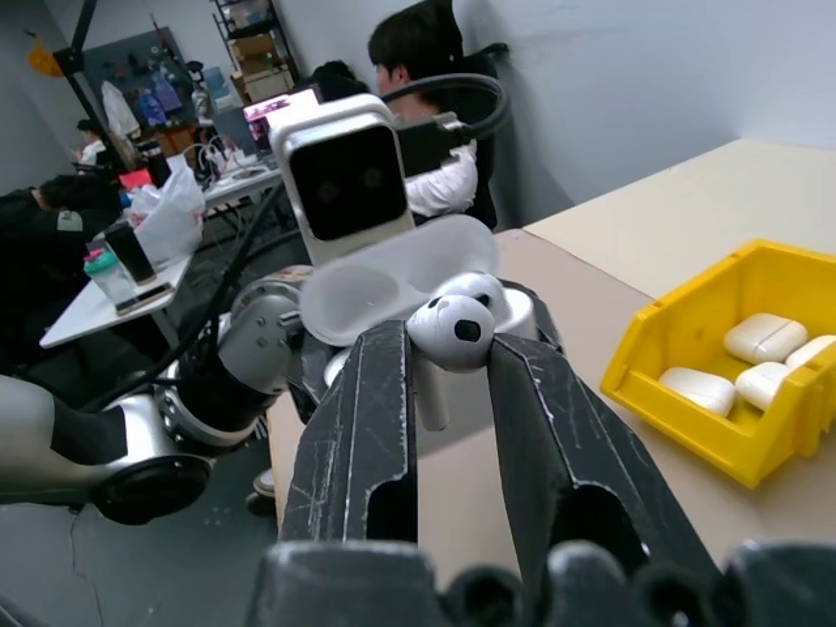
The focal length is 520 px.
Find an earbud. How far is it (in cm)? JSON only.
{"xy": [451, 329], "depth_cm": 9.5}
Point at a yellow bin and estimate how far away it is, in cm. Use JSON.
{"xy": [771, 277], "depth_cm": 39.2}
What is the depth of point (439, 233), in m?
0.181
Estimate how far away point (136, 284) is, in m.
1.446
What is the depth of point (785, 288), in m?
0.384
